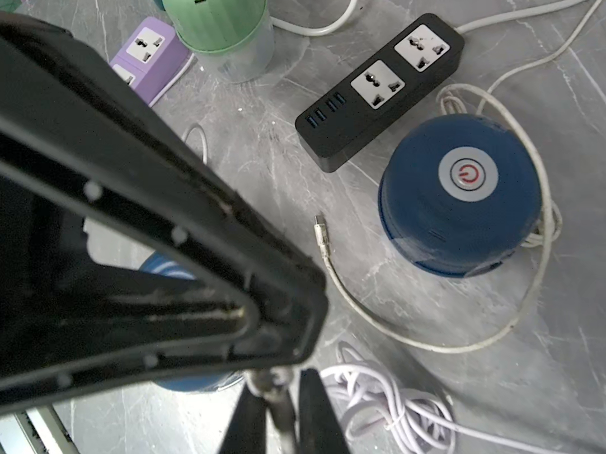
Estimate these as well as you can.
Input: Grasp planning: width of the black power strip near <418, 60>? Give it in meters.
Output: 0.055 m
Input: How long is the black power strip near <418, 60>? Give it in meters.
Output: 0.161 m
Input: Distance of the black power strip near <418, 60> from the lens? Give it in meters.
Output: 0.326 m
